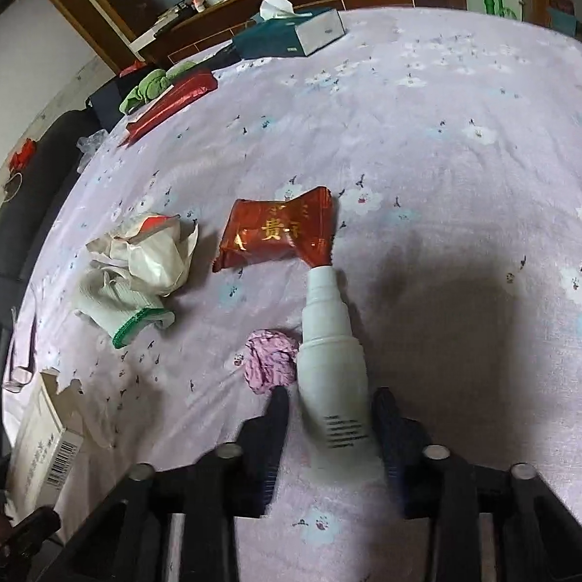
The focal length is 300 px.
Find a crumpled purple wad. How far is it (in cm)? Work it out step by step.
Location: (270, 361)
Endpoints: (268, 391), (273, 330)
Size in the image = √((273 - 268)² + (391 - 330)²) = 61 px
Actual size ≈ 3.0 cm
Distance from the camera = focal length × actual size / size in the image = 300 × 3.0 / 61 = 14.8 cm
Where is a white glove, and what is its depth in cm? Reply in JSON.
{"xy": [131, 293], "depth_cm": 14.3}
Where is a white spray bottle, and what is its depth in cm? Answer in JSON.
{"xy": [335, 371], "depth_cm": 11.3}
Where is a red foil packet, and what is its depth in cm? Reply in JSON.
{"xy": [276, 235], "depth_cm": 14.3}
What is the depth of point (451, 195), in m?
0.154
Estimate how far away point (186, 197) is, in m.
0.222
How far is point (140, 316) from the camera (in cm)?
13.6
